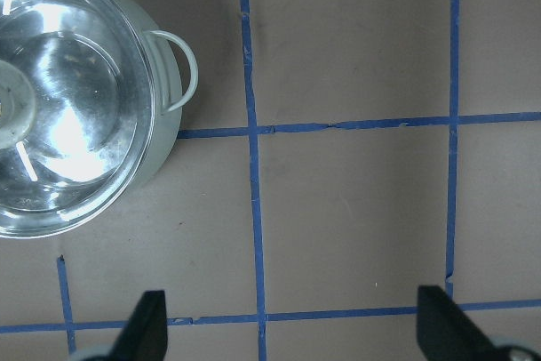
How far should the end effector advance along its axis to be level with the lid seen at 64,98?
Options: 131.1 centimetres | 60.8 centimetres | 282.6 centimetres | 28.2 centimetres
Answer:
28.2 centimetres
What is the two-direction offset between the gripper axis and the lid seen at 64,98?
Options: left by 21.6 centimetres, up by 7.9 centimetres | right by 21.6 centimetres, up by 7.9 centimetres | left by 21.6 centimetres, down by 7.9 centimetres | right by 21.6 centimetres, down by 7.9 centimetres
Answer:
left by 21.6 centimetres, up by 7.9 centimetres
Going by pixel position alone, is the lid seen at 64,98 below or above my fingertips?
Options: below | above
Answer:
above
